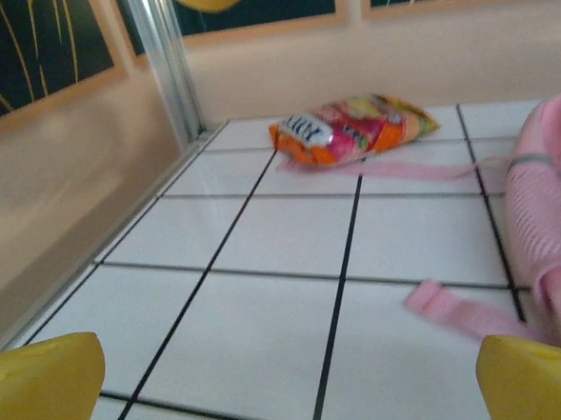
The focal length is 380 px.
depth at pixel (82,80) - 41.1 centimetres.
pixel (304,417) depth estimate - 17.6 centimetres.
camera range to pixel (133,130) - 48.4 centimetres.
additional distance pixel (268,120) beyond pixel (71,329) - 26.3 centimetres.
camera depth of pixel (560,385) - 6.8 centimetres.
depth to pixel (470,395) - 17.1 centimetres.
